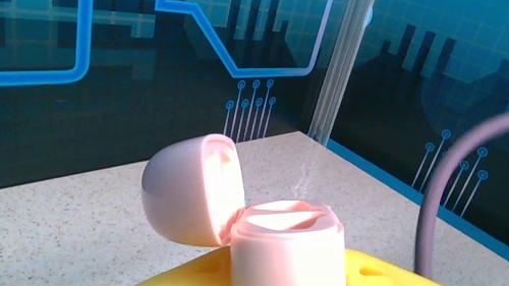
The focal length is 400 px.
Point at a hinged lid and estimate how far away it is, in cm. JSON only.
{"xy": [193, 185], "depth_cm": 6.4}
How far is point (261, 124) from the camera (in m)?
0.823
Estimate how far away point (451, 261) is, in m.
0.609
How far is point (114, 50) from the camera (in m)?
0.541
